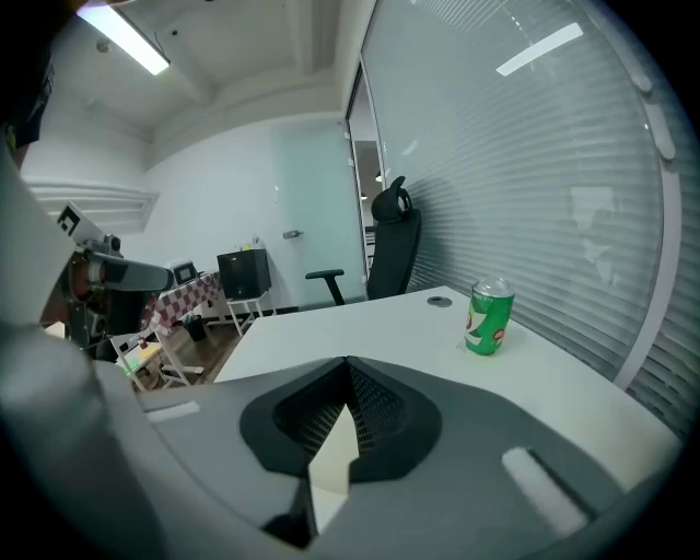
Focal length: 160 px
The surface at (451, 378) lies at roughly 8 in from the camera.
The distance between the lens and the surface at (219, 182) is 60 in.
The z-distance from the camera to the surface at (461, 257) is 20 in.
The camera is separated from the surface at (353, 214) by 74 in.
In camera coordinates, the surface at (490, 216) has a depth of 14 in.
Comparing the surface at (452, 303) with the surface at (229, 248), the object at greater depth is the surface at (229, 248).
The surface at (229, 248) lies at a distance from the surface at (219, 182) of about 33 in.
